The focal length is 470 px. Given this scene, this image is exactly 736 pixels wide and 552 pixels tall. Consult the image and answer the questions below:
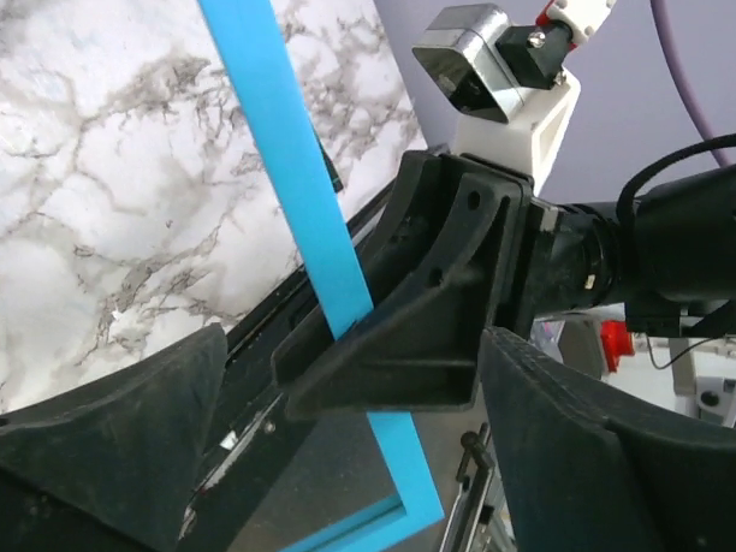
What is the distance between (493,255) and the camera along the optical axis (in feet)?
0.592

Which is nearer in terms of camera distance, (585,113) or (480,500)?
(585,113)

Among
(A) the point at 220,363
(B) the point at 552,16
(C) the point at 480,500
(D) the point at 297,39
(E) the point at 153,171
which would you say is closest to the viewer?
(A) the point at 220,363

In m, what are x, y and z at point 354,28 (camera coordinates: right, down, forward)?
(-0.017, -0.306, 0.581)

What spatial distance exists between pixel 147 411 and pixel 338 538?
0.211 m

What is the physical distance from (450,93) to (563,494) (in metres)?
0.167

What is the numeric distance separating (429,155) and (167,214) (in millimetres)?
261

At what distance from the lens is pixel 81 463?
7.4cm

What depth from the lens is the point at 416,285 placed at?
0.609 ft

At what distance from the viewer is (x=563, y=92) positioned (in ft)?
0.590

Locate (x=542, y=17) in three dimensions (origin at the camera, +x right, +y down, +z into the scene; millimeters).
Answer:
(64, -95, 172)

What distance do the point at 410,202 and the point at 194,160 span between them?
0.268 meters

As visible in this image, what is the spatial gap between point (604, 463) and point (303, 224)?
4.91 inches

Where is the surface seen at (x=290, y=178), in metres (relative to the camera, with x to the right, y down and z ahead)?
(-0.026, -0.033, 0.160)

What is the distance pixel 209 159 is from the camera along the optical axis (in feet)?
1.371

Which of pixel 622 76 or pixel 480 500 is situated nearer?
pixel 622 76

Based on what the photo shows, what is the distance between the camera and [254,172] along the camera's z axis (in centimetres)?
45.4

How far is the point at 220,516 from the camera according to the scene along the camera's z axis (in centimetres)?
40.5

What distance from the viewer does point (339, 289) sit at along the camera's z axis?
0.185 m

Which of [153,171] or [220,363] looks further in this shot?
[153,171]

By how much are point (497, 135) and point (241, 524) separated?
0.399 meters

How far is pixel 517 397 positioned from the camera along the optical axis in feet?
0.362

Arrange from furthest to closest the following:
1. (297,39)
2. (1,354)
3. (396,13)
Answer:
(396,13), (297,39), (1,354)
